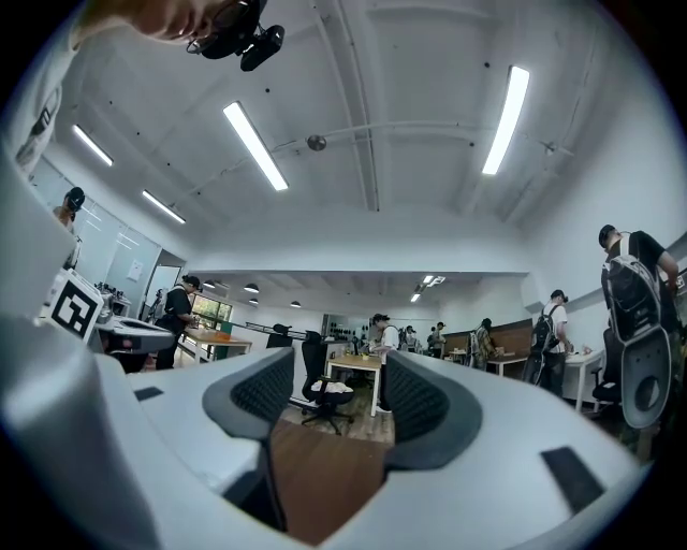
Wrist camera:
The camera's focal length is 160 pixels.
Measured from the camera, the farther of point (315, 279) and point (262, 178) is point (315, 279).
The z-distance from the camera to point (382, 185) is 2.38 metres.
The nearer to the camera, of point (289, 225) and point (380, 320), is point (380, 320).
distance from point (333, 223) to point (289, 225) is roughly 1.01 metres
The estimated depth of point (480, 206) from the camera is 2.29 metres.
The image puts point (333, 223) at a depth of 3.04 metres.
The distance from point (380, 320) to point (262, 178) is 3.42 metres.
